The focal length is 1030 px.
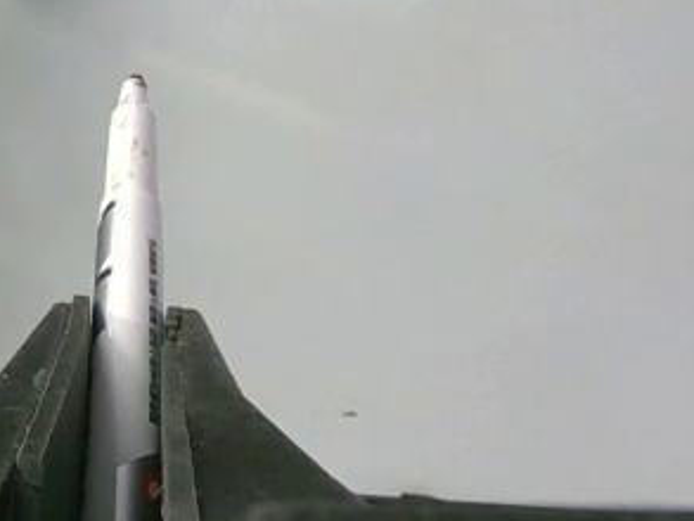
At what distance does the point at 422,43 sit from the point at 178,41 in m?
0.107

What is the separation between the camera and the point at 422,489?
0.436 meters

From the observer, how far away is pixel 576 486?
0.417 metres

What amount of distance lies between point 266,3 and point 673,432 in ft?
0.742

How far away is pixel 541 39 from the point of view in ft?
1.291

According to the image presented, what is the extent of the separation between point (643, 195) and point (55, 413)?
1.062 feet

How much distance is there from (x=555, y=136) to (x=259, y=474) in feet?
1.078

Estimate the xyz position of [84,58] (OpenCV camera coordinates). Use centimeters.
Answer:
(-12.0, -9.3, 45.4)

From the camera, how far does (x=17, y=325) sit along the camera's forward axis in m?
0.487

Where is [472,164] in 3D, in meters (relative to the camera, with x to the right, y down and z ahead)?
(0.046, -0.037, 0.409)

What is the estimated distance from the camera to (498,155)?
406 mm

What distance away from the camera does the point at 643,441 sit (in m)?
0.406

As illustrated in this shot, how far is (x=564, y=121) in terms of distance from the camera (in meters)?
0.396

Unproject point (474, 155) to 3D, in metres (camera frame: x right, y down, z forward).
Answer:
(0.047, -0.041, 0.408)

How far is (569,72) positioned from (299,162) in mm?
111

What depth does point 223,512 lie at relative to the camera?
0.077m

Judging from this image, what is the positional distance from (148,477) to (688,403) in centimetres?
32.5

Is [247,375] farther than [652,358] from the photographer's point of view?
Yes

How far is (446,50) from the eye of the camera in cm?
40.5
